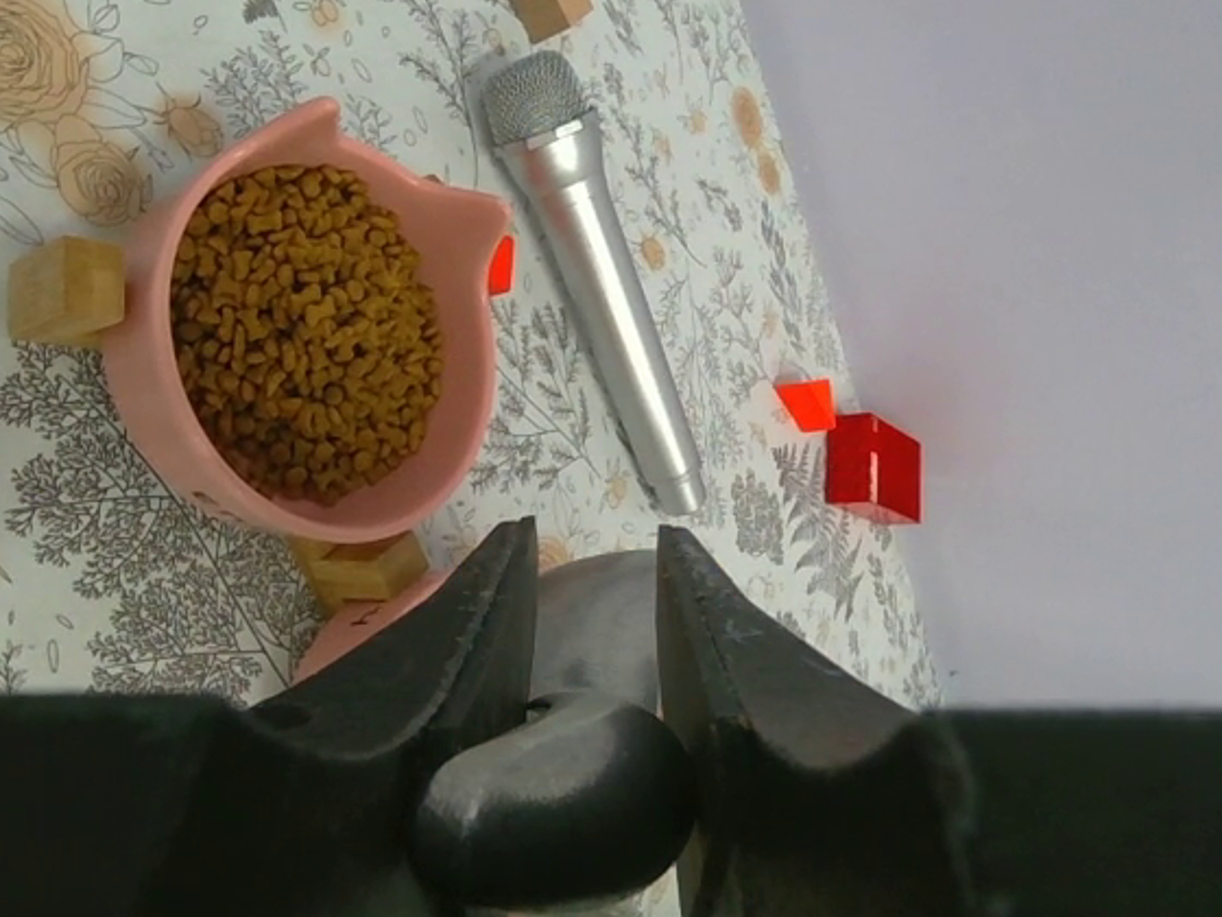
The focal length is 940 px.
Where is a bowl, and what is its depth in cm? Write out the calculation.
Location: (450, 217)
Edges: (258, 527), (357, 140)
Apparent size = √((357 - 258)² + (527 - 140)²) = 399 px
Real size ≈ 12.6 cm
Depth = focal length × real size / apparent size = 940 × 12.6 / 399 = 29.7 cm
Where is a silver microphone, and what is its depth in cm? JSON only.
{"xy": [542, 118], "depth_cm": 40.0}
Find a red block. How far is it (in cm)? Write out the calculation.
Location: (876, 453)
Edges: (872, 415), (872, 520)
Apparent size = 520 - 415 = 105 px
Real size ≈ 7.5 cm
Depth = focal length × real size / apparent size = 940 × 7.5 / 105 = 67.1 cm
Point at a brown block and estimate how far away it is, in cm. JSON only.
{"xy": [73, 271], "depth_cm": 23.7}
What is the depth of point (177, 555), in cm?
29.8
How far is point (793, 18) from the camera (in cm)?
63.1
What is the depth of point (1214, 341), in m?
0.591
